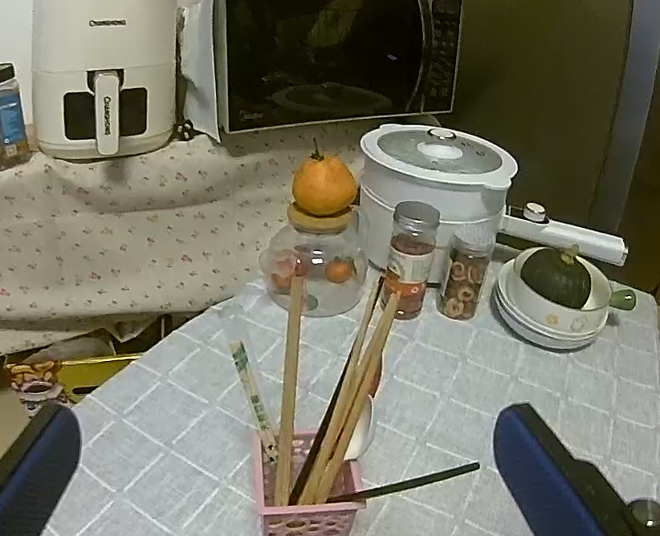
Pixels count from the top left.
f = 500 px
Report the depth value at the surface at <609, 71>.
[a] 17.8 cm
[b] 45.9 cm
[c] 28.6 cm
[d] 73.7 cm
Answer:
[d]
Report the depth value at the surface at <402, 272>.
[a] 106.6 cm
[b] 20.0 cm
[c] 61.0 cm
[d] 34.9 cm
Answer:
[c]
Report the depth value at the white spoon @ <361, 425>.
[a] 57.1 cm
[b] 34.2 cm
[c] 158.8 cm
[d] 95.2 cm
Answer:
[b]
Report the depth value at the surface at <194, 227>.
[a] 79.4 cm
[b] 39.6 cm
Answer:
[a]
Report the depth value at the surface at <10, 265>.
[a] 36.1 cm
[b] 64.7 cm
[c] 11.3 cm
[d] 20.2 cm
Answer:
[b]
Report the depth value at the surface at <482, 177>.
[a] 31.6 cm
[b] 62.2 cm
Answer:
[b]
